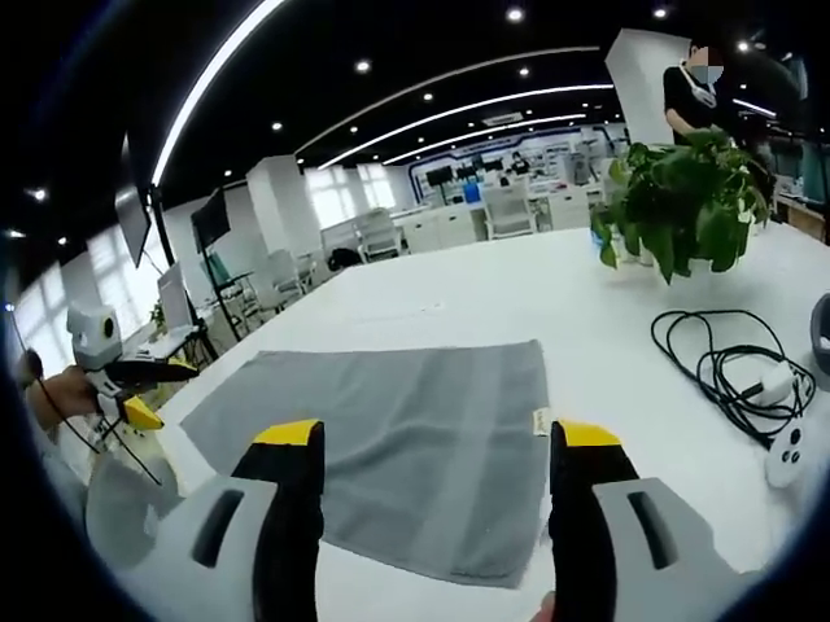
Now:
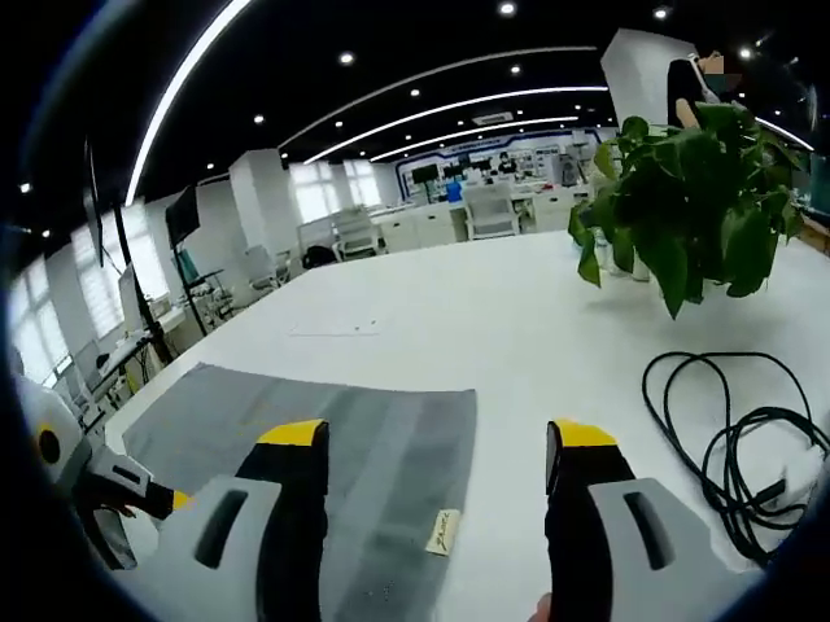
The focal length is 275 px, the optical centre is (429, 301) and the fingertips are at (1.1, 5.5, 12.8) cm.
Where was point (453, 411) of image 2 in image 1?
[526, 354]
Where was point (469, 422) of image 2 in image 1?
[539, 359]
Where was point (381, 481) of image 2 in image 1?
[488, 402]
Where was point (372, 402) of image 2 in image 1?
[459, 356]
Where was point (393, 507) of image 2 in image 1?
[502, 415]
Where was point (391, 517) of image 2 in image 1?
[502, 421]
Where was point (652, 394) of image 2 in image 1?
[658, 336]
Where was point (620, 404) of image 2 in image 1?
[634, 347]
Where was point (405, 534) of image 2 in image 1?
[517, 429]
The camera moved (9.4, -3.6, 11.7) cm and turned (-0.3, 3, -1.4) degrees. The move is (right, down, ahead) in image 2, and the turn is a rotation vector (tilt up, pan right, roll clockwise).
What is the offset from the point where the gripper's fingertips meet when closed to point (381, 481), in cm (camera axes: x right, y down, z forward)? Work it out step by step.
In image 1: (488, 402)
Lens distortion: too large to triangulate
Depth by eye ≈ 20.4 cm
Right of the camera ≈ -4.2 cm
Down from the camera ≈ 16.0 cm
From the fingertips = (right, down, depth) - fingertips = (-4.2, 16.0, 20.4) - (1.1, 5.5, 12.8) = (-5.3, 10.5, 7.6) cm
If I closed now, would that point be between the fingertips? no
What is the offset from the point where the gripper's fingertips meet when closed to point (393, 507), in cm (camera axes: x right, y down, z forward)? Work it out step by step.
In image 1: (502, 415)
Lens distortion: too large to triangulate
Depth by eye ≈ 17.8 cm
Right of the camera ≈ -3.0 cm
Down from the camera ≈ 17.0 cm
From the fingertips = (right, down, depth) - fingertips = (-3.0, 17.0, 17.8) - (1.1, 5.5, 12.8) = (-4.1, 11.5, 5.0) cm
If I closed now, would that point be between the fingertips? no
